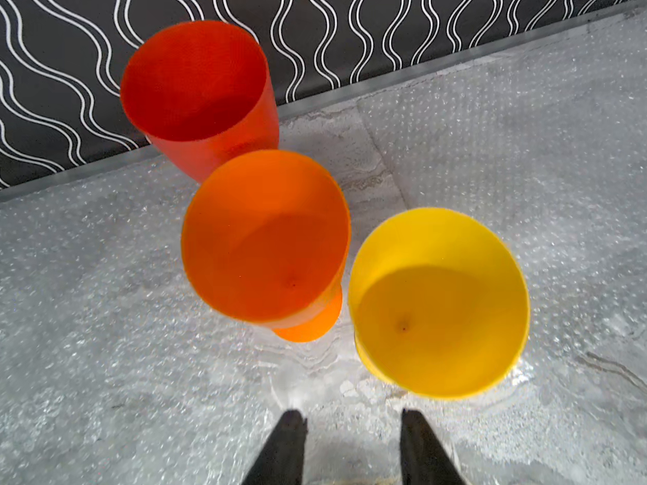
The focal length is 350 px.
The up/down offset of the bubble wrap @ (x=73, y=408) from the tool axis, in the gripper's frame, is 16cm down.
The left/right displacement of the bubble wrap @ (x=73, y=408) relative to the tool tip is 24cm to the left.
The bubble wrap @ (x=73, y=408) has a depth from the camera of 29cm.
